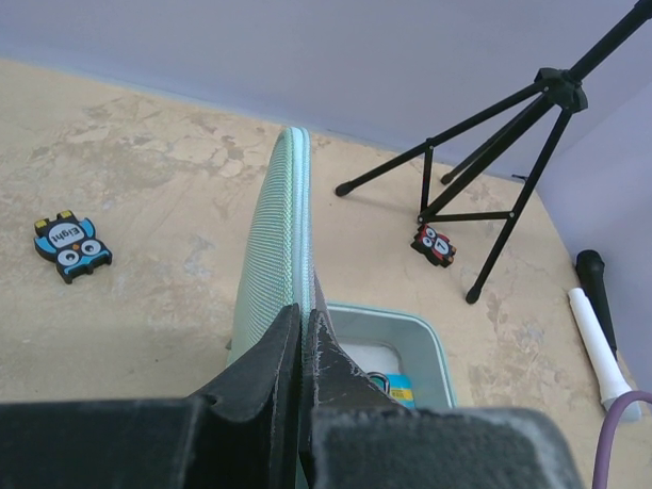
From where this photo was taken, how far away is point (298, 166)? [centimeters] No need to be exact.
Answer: 19
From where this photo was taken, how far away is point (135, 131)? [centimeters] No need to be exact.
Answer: 55
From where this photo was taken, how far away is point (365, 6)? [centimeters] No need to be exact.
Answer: 57
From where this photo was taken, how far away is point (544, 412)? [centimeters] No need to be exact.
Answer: 59
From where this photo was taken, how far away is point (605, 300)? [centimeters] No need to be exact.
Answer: 76
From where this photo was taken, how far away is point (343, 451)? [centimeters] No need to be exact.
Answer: 3
